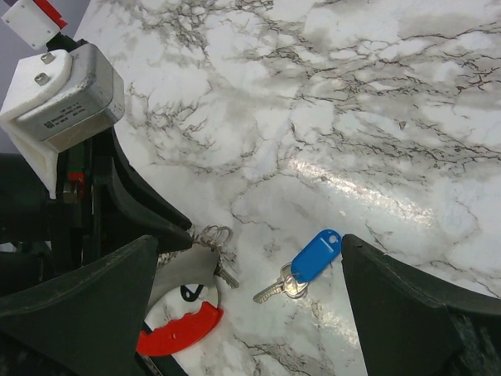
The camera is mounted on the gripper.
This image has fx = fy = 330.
- If this photo were mirrored horizontally, would the red clip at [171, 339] appear to the right or left of the blue plastic tag at [323, 248]?
- right
- If some code reports x(the blue plastic tag at [323, 248]) > x(the red clip) for this photo, which way across the image, left or right, does its x-axis run?
- right
- In top-left-origin pixel coordinates, is the y of the red clip minus the y of the blue plastic tag at [323, 248] positive or negative?
- positive
